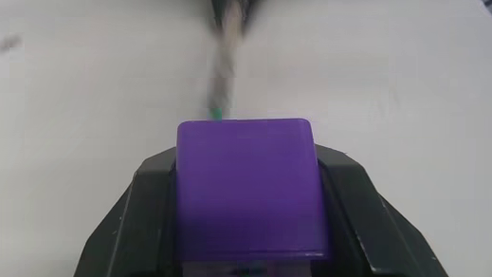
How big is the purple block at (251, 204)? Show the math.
Real size: about 2.8 cm
Edge pixels: (249, 121), (253, 266)
Size in pixels = sqrt((253 - 249)^2 + (266 - 121)^2) = 145 px
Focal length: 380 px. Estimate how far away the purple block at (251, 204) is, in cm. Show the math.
Distance = focal length * real size / size in pixels = 380 * 2.8 / 145 = 7.3 cm
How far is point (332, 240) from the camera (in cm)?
6.7
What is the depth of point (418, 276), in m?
0.057
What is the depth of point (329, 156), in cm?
8.0
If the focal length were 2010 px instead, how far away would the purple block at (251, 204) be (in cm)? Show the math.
Distance = focal length * real size / size in pixels = 2010 * 2.8 / 145 = 38.8 cm
